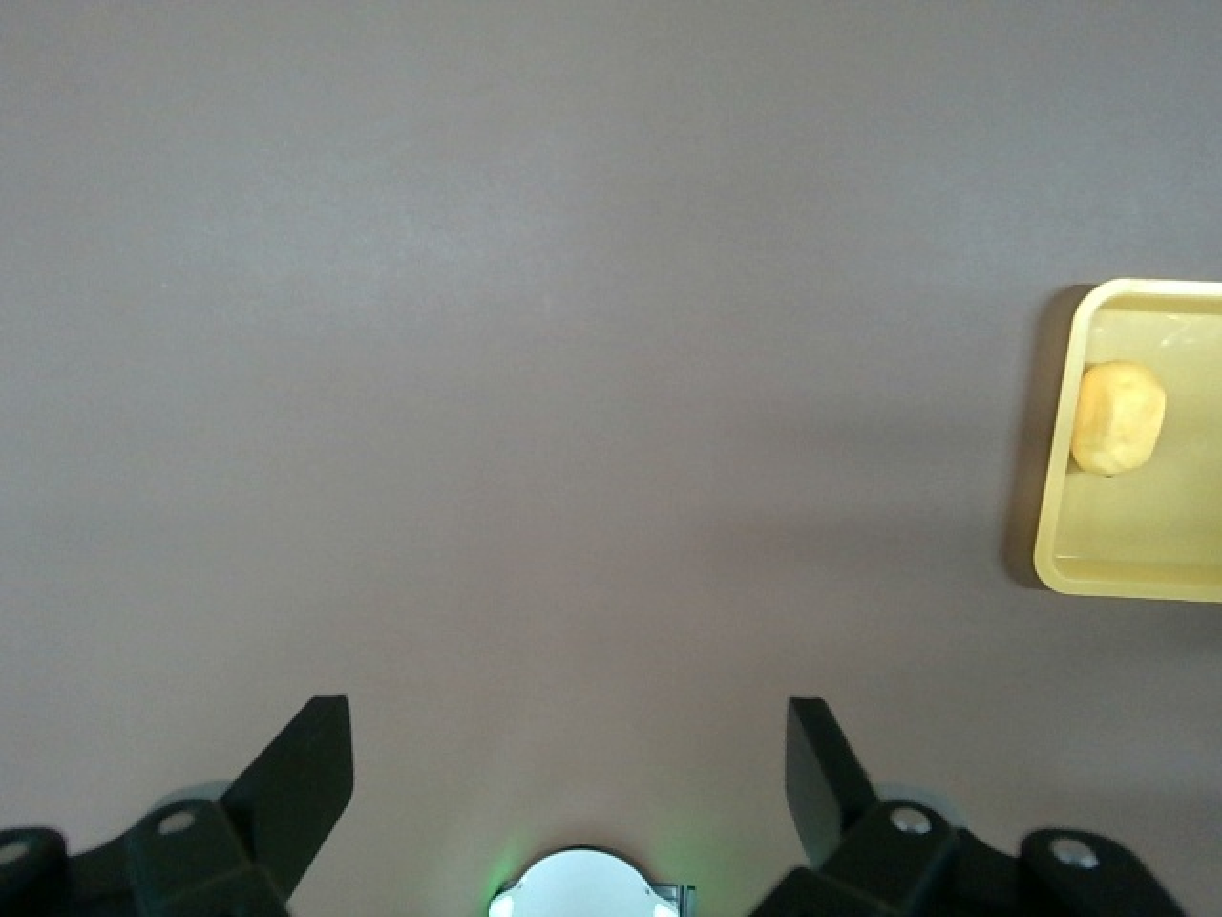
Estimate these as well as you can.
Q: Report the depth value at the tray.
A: 24.5 in
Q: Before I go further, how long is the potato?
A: 3.6 in
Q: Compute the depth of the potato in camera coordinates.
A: 22.5 in
